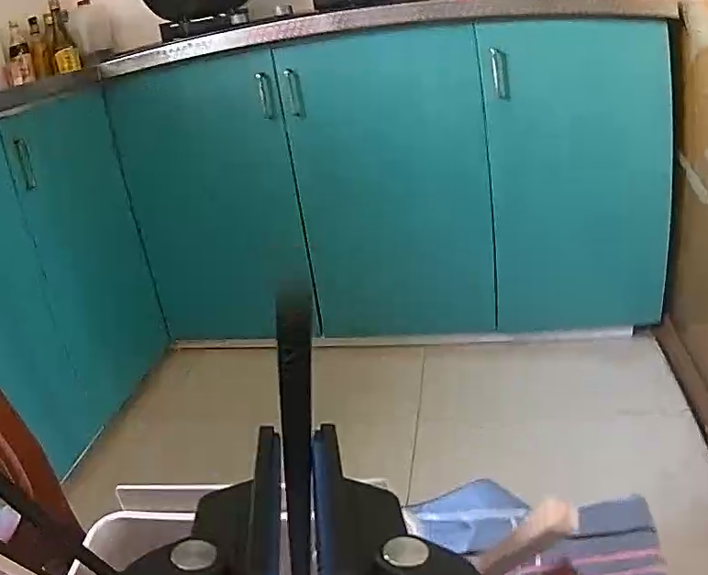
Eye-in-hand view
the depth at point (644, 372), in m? I'd say 1.18 m.
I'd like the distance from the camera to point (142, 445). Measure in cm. Estimated at 115 cm.
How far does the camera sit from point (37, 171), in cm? That's 98 cm.
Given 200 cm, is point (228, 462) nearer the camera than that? Yes
